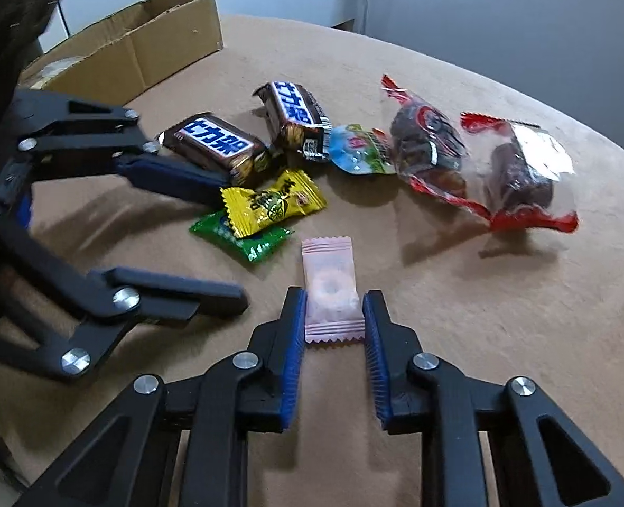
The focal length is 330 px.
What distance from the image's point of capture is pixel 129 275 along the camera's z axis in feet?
0.321

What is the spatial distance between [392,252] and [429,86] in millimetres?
153

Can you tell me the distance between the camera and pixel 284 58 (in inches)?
9.78

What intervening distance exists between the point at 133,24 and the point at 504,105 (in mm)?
435

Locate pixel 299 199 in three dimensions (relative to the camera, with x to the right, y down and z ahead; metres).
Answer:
(-0.006, -0.025, 0.151)

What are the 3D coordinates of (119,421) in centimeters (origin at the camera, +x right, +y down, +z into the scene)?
(-4.4, 3.9, 5.7)

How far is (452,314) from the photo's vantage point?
4.76 inches

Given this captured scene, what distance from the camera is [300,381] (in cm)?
11.2

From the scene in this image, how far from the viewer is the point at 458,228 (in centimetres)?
14.2

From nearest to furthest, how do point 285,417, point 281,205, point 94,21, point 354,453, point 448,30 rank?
point 285,417 < point 354,453 < point 281,205 < point 94,21 < point 448,30

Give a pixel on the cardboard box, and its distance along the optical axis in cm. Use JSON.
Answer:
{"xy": [138, 42], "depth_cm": 20.0}

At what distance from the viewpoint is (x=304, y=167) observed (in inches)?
6.69

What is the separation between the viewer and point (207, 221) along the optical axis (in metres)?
0.150

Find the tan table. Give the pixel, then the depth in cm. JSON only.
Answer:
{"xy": [593, 358], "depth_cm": 9.9}

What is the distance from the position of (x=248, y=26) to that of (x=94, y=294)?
0.357m

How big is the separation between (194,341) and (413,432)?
0.089 metres

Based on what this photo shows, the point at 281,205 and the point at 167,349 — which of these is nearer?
the point at 167,349

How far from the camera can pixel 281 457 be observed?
0.318 feet

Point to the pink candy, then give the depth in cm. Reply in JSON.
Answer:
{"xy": [330, 288], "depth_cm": 12.8}

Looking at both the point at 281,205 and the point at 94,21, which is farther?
the point at 94,21
